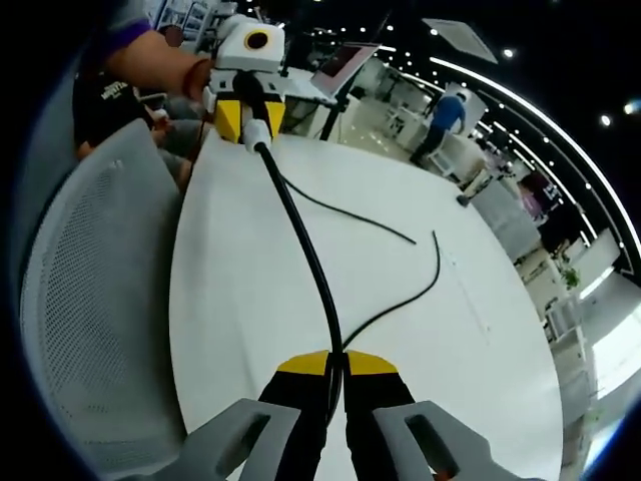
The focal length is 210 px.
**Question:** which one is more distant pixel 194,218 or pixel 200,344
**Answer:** Pixel 194,218.

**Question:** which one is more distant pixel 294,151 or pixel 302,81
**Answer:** Pixel 302,81.

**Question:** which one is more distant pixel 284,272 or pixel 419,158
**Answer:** Pixel 419,158.

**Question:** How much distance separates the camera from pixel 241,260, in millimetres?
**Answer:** 284mm.

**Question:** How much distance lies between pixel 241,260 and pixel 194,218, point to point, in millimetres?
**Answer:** 114mm.

